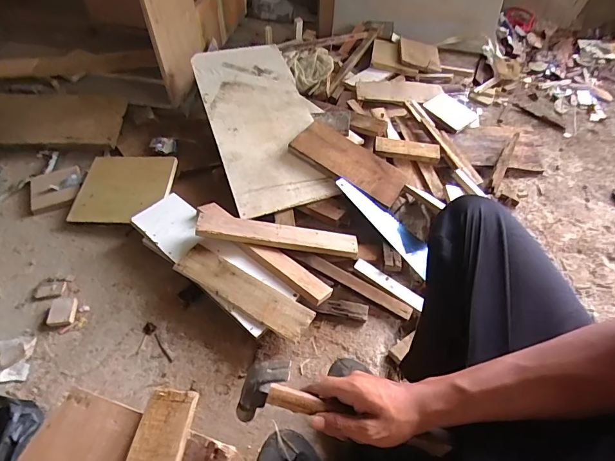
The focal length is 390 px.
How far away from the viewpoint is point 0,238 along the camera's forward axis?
0.898 meters

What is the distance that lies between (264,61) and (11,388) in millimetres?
968

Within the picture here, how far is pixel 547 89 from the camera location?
4.481ft

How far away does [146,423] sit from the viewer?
442mm

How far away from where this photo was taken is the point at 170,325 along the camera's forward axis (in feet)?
2.536

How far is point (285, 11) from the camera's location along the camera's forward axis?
161.8 cm

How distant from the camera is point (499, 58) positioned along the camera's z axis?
1.391m

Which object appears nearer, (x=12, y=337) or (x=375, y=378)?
(x=375, y=378)

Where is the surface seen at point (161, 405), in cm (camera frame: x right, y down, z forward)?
(-16.8, 20.3, 45.0)

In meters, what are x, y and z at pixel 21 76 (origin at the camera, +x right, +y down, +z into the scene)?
(-0.878, -0.472, 1.197)

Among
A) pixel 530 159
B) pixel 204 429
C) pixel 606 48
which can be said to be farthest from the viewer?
pixel 606 48

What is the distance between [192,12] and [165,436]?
1.247 metres

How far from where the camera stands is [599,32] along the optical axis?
1522 mm

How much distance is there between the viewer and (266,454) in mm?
573

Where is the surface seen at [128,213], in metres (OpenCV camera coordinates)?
(-0.419, -0.040, 0.912)

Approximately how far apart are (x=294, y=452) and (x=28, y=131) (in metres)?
1.121

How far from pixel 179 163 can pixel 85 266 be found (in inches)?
12.95

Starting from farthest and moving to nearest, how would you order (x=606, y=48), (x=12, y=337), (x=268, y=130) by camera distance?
(x=606, y=48) > (x=268, y=130) > (x=12, y=337)

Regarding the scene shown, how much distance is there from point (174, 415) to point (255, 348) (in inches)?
11.83

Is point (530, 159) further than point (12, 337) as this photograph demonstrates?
Yes

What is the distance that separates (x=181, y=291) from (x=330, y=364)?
0.340 metres

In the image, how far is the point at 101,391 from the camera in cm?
68.8

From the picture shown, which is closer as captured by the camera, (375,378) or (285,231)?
(375,378)
